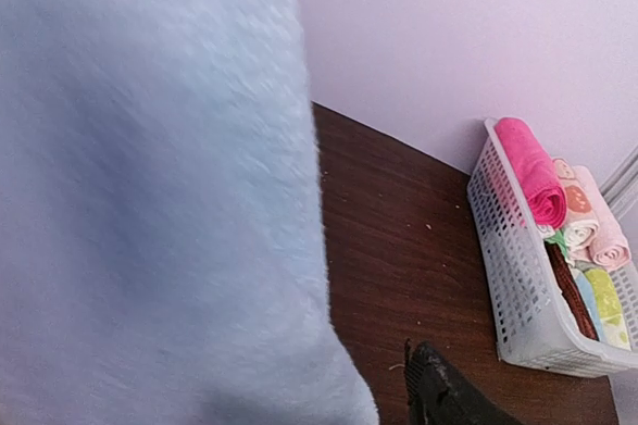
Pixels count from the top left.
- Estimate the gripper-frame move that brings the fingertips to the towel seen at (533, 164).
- Right by 26.5 cm, down by 5.3 cm, forward by 26.6 cm
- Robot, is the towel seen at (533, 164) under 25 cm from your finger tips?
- Nope
